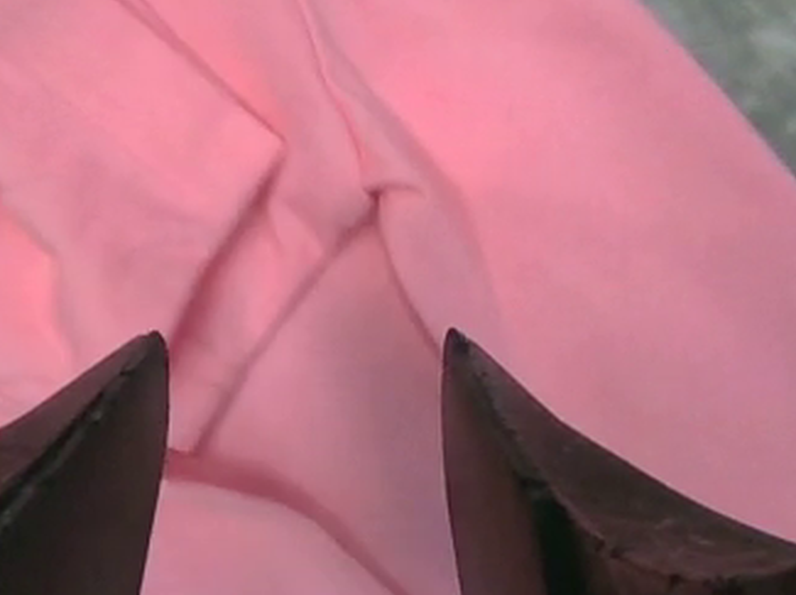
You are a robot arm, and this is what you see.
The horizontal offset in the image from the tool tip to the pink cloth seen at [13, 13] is 0.07 m to the left.
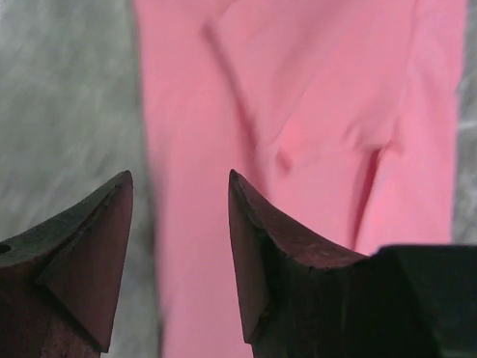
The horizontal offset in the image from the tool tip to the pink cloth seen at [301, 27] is 0.07 m to the right.
